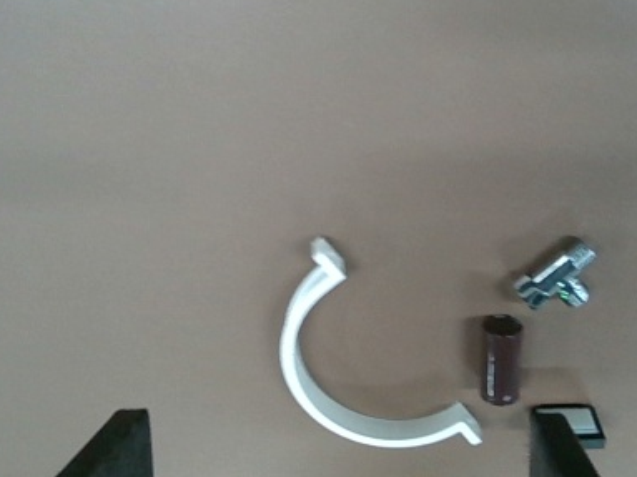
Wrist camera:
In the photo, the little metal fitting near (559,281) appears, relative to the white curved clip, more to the right.
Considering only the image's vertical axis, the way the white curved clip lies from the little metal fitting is down.
